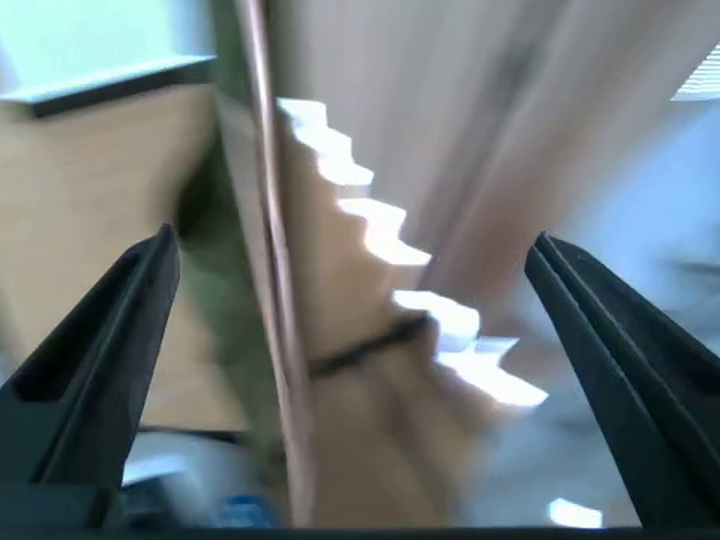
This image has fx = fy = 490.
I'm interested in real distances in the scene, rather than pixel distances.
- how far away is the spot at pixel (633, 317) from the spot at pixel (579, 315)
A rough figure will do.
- The Euclidean distance from the spot at pixel (579, 315) to the spot at pixel (633, 317) measures 1cm.
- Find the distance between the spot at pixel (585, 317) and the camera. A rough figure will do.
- The distance from the camera to the spot at pixel (585, 317) is 11cm.
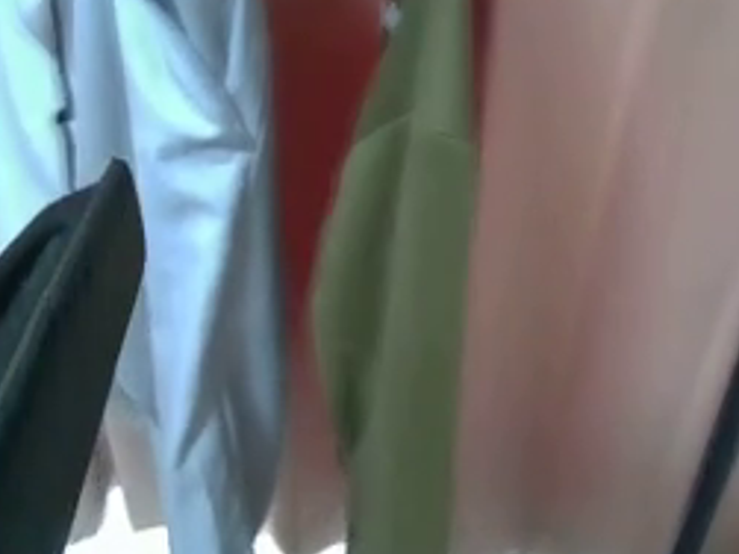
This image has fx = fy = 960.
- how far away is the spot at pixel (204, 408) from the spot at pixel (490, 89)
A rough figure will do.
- The Euclidean distance from the spot at pixel (490, 89) to the spot at pixel (204, 408) measures 39cm.
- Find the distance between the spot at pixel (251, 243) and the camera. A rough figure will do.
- The distance from the camera to the spot at pixel (251, 243) is 47cm.
